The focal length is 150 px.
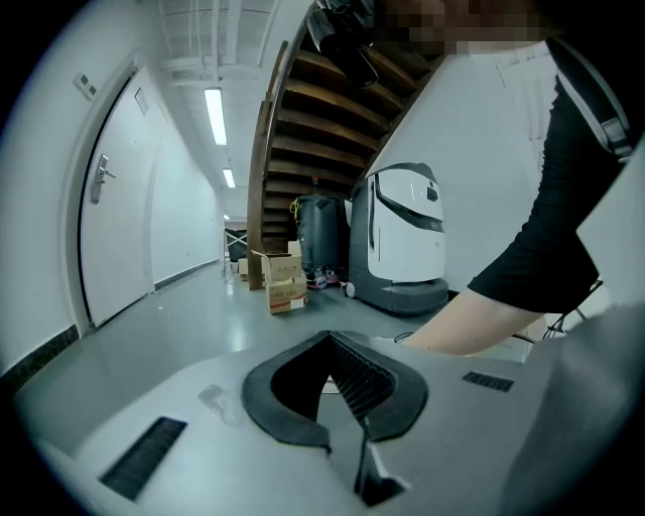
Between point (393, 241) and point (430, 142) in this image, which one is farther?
point (430, 142)

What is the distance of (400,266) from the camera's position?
0.898 meters

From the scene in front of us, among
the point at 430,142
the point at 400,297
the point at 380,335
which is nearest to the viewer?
the point at 380,335

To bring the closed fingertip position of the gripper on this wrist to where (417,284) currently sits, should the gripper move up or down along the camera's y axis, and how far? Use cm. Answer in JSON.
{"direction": "down", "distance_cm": 12.9}

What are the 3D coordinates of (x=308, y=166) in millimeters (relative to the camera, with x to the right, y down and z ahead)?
(-197, -1102, 1685)

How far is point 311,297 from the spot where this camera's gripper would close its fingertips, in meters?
1.313

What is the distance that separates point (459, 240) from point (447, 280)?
356 mm

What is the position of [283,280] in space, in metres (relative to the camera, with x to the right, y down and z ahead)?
(-0.323, 0.184, 1.155)

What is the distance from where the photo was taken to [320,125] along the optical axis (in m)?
1.221

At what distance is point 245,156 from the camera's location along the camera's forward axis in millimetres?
2991

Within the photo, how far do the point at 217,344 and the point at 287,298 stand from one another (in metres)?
0.554

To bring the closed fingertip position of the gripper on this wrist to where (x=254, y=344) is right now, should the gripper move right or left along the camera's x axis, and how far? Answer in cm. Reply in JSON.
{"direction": "left", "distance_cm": 36.3}

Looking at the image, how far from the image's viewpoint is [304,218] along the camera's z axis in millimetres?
1689

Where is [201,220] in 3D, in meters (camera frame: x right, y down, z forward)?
(-2.854, -0.853, 2.883)

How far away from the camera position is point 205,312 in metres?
0.930

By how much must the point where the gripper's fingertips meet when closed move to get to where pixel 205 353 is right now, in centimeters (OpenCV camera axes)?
(-57.1, 39.9, 42.2)

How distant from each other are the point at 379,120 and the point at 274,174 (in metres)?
1.336

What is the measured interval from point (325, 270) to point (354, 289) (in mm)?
531

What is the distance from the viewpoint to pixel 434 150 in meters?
1.066

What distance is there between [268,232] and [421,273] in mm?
2295

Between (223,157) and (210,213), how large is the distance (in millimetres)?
1523

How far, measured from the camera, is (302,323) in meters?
0.915

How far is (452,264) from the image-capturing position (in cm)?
106.5

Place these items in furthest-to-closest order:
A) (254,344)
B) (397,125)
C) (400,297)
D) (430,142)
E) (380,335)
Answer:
(397,125) → (430,142) → (400,297) → (380,335) → (254,344)

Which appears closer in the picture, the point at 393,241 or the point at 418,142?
the point at 393,241

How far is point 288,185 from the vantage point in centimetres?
183.8
